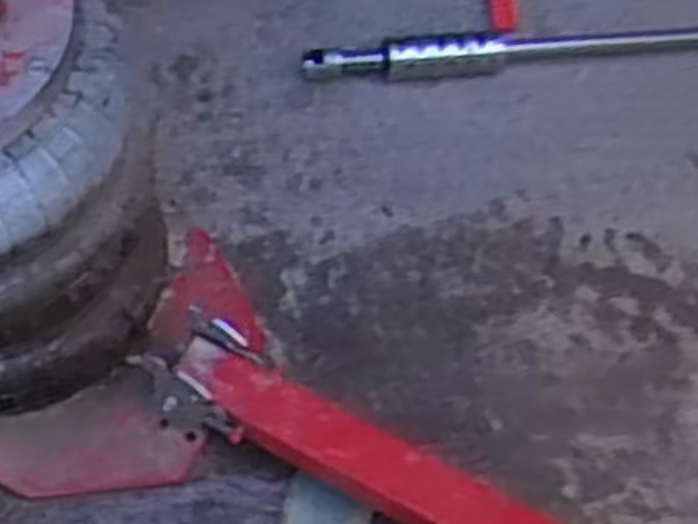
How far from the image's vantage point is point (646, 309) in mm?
817

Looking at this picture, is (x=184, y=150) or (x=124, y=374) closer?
(x=124, y=374)

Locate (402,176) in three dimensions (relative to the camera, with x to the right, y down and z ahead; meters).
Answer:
(0.039, -0.063, 0.866)

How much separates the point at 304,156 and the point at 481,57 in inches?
5.97

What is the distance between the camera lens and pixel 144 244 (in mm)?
747

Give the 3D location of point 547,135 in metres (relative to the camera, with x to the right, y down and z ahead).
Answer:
(0.146, -0.094, 0.870)

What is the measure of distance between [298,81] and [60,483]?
36.0 cm

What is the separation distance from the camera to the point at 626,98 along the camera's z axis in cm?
88.3

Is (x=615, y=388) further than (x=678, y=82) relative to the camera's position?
No

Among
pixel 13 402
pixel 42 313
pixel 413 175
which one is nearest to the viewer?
pixel 42 313

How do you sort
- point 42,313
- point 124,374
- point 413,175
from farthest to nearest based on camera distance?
point 413,175
point 124,374
point 42,313

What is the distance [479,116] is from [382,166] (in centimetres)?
8.3

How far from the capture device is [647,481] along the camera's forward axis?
0.77 metres

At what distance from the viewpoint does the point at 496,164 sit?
0.86 m

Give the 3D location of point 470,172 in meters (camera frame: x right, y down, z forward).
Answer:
(0.089, -0.066, 0.862)

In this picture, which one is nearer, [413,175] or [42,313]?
[42,313]

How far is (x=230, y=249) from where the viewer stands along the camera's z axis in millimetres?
837

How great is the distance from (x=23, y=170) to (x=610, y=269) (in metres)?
0.44

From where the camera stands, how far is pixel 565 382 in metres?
0.79

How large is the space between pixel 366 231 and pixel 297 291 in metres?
0.07

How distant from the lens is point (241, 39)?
92.6cm

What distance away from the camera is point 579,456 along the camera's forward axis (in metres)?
0.78

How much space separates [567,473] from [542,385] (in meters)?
0.06
